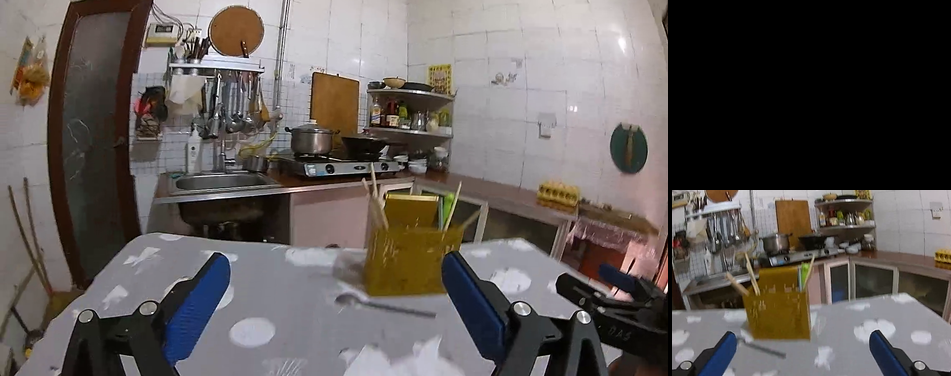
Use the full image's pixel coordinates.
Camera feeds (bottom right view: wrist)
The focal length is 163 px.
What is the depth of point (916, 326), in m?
0.344
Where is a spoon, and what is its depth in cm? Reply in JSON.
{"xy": [762, 348], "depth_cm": 35.8}
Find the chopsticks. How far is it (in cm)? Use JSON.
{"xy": [752, 277], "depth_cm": 42.3}
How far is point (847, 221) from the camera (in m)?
1.807
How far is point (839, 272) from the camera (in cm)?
155.9
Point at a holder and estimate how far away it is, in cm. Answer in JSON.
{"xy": [779, 315], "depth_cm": 36.8}
